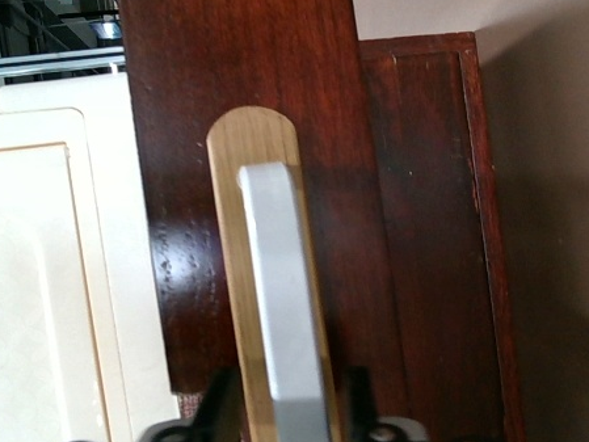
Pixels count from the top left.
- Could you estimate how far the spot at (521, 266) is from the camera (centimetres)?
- Approx. 28.7 cm.
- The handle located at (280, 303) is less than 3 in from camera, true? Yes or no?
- No.
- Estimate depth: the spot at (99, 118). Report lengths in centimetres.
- Approx. 29.0 cm.
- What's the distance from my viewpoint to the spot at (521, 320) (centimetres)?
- Approx. 29.7 cm.
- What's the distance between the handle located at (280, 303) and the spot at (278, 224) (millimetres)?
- Approx. 21 mm.
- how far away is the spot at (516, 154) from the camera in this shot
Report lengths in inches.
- Approx. 10.8 in.
